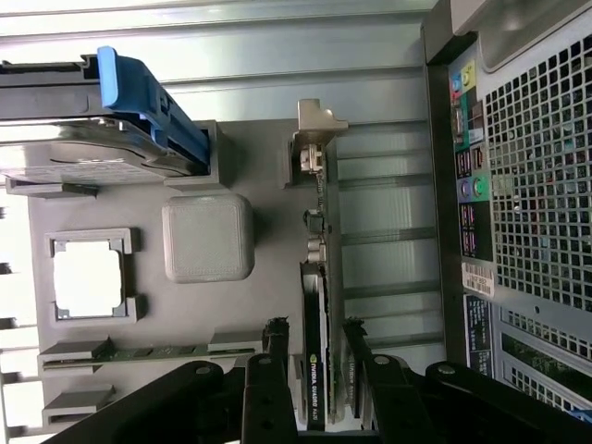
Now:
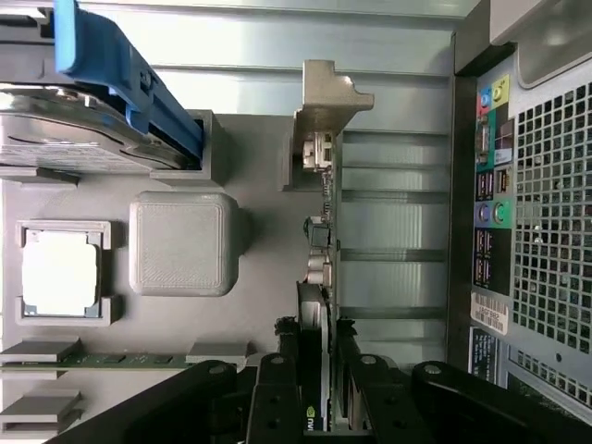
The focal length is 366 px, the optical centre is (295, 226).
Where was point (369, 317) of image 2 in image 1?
[373, 295]
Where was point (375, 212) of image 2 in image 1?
[367, 197]
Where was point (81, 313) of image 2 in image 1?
[110, 313]
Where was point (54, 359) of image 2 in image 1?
[89, 356]
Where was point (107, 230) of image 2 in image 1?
[127, 236]
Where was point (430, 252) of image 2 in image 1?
[421, 229]
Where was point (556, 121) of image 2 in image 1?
[516, 100]
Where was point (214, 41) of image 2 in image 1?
[206, 54]
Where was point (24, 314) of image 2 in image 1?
[58, 318]
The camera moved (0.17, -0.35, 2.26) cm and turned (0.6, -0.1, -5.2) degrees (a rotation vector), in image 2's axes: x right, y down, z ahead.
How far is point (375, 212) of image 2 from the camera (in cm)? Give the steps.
In image 1: (367, 197)
Lens distortion: small
Corrected for the turn = (367, 197) rotated by (-0.6, 0.1, 5.2) degrees = (370, 208)
Shift in x = 370 - 375 = -5 px, too small to triangulate
Depth ~ 24.3 cm
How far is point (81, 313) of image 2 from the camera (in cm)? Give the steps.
In image 1: (110, 313)
Lens distortion: small
Corrected for the turn = (110, 313) rotated by (-0.6, 0.1, 5.2) degrees = (103, 300)
Shift in x = 103 - 81 = 22 px
Pixels from centre = 103 - 295 = -192 px
Depth = (focal length * move right - pixels from centre * move ahead) / shift = (366 * 0.17 - (-192) * 2.26) / 22 = (62.22 - (-433.92)) / 22 = 496.14 / 22 = 22.6 cm
